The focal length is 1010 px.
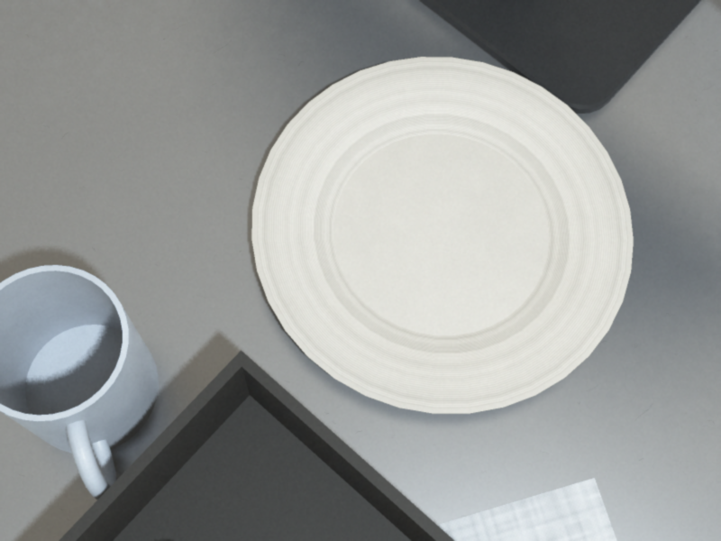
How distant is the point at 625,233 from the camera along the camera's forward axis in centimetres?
63.4

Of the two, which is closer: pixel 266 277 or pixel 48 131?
pixel 266 277

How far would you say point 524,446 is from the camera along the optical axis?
1.979 feet

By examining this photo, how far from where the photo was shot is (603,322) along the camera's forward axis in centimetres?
61.4

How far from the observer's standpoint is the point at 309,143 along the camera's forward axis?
25.49 inches

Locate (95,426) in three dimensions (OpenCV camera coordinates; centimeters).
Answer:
(-13.9, 8.2, 53.2)

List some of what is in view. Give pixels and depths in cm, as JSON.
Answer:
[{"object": "mug", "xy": [71, 364], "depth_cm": 60.3}, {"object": "plate", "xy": [442, 235], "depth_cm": 64.0}]

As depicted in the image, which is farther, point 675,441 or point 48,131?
point 48,131

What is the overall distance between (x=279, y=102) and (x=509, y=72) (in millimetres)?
153

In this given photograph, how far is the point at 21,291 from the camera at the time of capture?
0.530 m

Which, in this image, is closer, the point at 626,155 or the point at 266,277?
the point at 266,277

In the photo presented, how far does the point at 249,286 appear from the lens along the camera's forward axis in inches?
24.73

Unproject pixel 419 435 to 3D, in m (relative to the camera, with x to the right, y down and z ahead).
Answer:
(0.035, 0.098, 0.603)

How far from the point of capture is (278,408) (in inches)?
21.90

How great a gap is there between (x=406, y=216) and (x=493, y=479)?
17.1 cm

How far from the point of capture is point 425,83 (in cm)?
66.5

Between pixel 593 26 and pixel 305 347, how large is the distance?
0.298 metres

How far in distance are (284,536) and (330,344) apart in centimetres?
11.4
